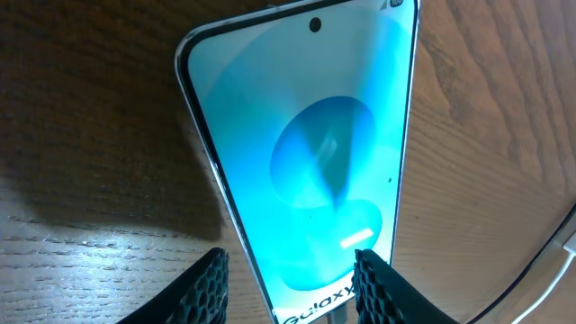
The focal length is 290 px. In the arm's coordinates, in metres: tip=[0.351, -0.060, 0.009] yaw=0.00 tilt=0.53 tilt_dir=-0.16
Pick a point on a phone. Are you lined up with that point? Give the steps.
Phone: pixel (294, 70)
Spot straight below the gripper: (272, 244)
Offset right in the picture ≈ 0.007 m
Offset up in the picture ≈ 0.059 m
Picture right, in the arm's axes = (cos(yaw), sin(yaw)) = (cos(0.00), sin(0.00)) = (1.000, 0.000)
Picture up, in the arm's axes = (-sin(yaw), cos(yaw)) = (0.000, 1.000)
Move = offset right × picture right + offset up × picture up = 0.007 × (1.000, 0.000) + 0.059 × (0.000, 1.000) = (0.007, 0.059) m
Goal = tip + move = (0.351, -0.060) + (0.007, 0.059) = (0.358, -0.001) m
Distance to move = √(0.007² + 0.059²) = 0.059 m
Lined up (within 0.02 m)? 0.059 ≥ 0.02, so no
